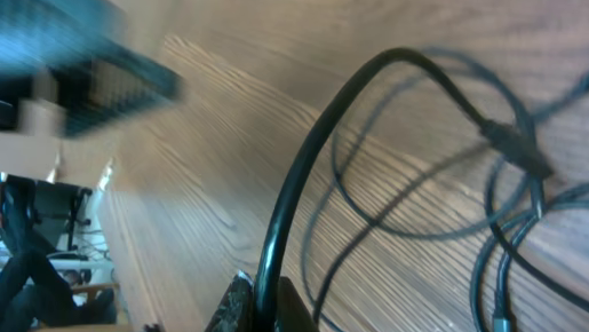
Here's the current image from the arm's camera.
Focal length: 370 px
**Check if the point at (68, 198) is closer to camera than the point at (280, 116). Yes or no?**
no

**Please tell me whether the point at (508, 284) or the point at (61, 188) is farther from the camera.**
the point at (61, 188)

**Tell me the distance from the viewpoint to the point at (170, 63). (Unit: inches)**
27.0 in

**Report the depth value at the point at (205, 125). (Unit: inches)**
21.2 in

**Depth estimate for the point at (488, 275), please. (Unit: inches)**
9.5 in

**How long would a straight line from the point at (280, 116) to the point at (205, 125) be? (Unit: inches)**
6.5 in

